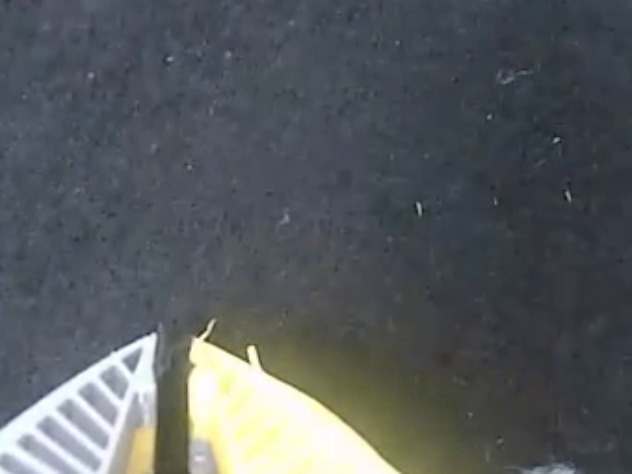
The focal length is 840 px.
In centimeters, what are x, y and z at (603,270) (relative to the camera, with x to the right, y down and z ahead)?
(5.1, 0.6, 15.4)

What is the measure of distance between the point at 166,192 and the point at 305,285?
1.09 inches

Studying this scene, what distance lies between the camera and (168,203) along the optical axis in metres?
0.135

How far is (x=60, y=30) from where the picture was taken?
0.133 m

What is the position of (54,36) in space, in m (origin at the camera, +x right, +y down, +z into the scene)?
(-0.042, -0.032, 0.132)

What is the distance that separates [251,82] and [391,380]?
55 mm

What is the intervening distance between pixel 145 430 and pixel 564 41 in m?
0.100

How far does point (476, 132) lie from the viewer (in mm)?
149

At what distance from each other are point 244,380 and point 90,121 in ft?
0.162

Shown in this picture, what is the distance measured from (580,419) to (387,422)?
35 millimetres

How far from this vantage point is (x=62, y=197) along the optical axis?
13.1cm

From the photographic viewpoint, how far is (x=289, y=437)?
103 millimetres

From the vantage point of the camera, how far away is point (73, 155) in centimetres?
13.2

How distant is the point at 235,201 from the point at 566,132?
0.200 ft

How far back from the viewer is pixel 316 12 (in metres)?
0.143

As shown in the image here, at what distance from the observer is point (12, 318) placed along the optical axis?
12.8cm

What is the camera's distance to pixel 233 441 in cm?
10.4

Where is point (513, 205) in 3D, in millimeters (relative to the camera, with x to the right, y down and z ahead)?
(34, -6, 150)
